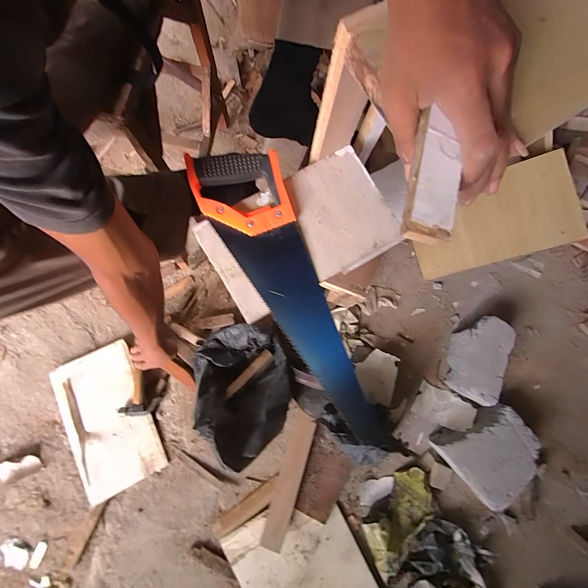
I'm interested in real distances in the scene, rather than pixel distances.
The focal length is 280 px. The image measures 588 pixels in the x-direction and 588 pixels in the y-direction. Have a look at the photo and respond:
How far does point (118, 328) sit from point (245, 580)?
679mm

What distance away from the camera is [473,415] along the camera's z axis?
2.331ft

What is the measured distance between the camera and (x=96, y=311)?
30.25 inches

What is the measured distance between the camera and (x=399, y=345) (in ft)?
2.46

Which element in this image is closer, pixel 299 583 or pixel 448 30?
pixel 448 30

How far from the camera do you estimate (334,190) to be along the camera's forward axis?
39.6 centimetres

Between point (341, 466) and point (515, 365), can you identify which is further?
point (515, 365)

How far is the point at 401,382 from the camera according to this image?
2.336 feet

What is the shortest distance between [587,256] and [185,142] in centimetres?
115.0

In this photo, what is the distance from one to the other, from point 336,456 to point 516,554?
0.50 m

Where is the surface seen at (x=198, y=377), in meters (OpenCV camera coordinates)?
(-0.229, 0.200, 0.676)

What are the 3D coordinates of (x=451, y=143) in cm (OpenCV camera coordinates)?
(10.7, -10.3, 19.2)

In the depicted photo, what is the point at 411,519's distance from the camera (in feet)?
2.15

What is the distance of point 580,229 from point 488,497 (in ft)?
2.17

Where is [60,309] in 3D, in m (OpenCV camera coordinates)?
(-0.639, 0.041, 0.772)

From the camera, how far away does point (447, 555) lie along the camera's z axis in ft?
2.14

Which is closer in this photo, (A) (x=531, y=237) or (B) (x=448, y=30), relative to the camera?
(B) (x=448, y=30)

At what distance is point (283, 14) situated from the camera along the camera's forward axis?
44.2cm

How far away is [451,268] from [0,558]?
4.309 feet

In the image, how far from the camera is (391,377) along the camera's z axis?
71.1 centimetres

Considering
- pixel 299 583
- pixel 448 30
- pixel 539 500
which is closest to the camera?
pixel 448 30

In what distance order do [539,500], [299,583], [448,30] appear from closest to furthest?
[448,30], [299,583], [539,500]

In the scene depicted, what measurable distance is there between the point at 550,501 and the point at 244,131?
1315 mm
